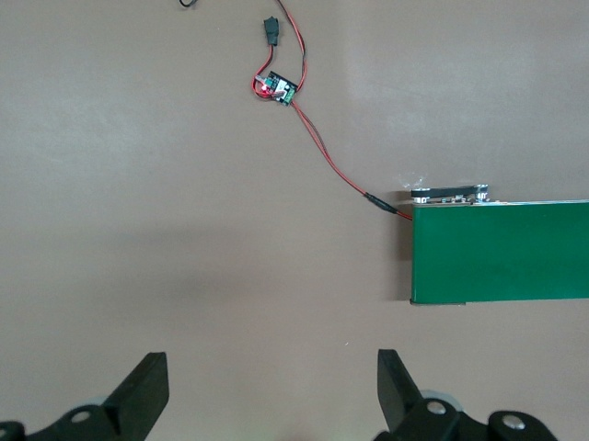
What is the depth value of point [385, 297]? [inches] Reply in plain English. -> Looks like 24.4 inches.
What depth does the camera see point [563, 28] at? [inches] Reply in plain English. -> About 20.9 inches.
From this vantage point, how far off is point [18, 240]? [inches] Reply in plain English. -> It's roughly 24.4 inches from the lens.
